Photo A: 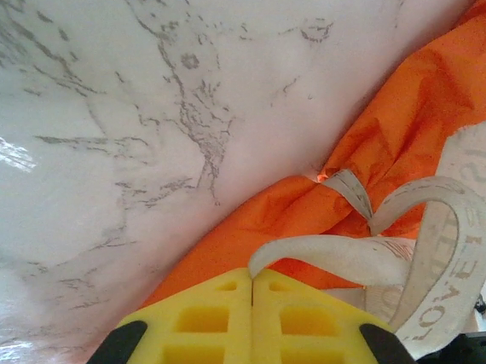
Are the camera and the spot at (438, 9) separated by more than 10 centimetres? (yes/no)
Yes.
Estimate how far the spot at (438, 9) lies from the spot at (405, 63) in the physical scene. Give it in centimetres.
2.6 centimetres.
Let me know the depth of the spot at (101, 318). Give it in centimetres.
15.9 centimetres.
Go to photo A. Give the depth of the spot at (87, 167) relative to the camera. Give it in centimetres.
9.3 centimetres.
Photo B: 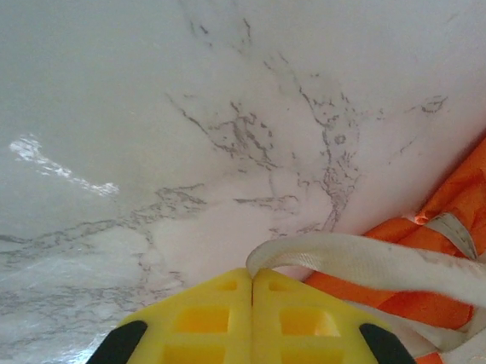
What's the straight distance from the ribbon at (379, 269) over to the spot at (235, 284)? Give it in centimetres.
3.9 centimetres.
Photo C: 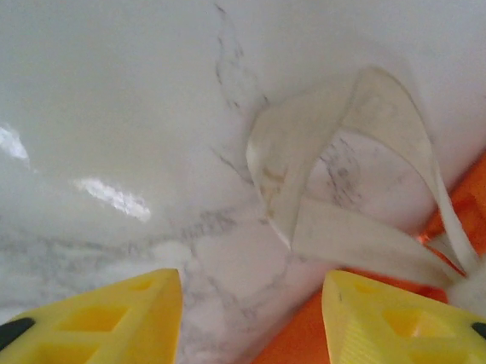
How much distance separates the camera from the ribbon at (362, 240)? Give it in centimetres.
14.9 centimetres.
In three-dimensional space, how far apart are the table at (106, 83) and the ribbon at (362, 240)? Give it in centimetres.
12.1 centimetres.
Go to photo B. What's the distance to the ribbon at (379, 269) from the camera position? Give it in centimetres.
8.8 centimetres.
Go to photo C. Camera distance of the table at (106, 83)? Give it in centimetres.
8.4 centimetres.
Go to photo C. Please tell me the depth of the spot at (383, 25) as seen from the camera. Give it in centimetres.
10.5 centimetres.
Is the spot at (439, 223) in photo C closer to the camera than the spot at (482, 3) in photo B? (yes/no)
No.
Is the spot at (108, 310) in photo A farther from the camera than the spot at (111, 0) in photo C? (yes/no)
Yes.
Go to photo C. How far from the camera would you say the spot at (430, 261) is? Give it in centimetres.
14.8 centimetres.
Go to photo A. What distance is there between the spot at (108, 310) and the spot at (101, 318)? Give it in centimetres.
0.6 centimetres.
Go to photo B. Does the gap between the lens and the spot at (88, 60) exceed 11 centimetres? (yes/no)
No.
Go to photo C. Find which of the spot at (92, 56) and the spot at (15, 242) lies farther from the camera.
The spot at (15, 242).
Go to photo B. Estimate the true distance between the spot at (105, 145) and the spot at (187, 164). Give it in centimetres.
2.2 centimetres.
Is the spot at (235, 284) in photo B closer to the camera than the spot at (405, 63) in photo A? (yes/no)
Yes.
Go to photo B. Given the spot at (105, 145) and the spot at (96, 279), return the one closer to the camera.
The spot at (105, 145).
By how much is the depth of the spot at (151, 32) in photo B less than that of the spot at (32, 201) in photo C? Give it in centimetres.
3.0 centimetres.
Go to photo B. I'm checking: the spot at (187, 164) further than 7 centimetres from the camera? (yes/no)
Yes.
